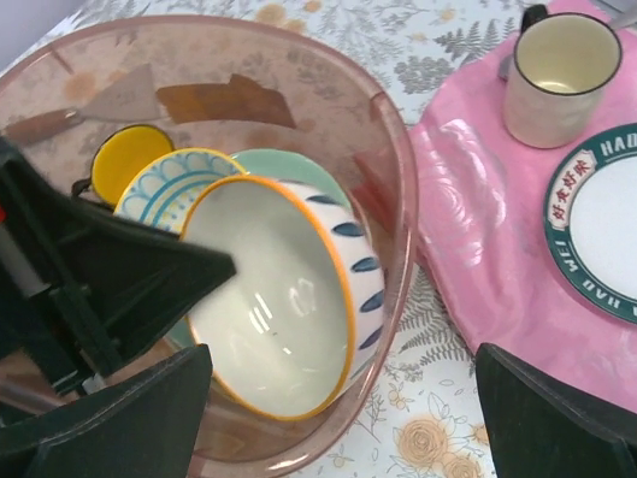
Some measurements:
how far do the fingers have to go forward to get to the pink cloth seen at [507, 295]
Use centimetres. A rough figure will do. Leave out the unit.

19

Please say if the pink cloth seen at [507, 295] is on the left or right of the tool.

right

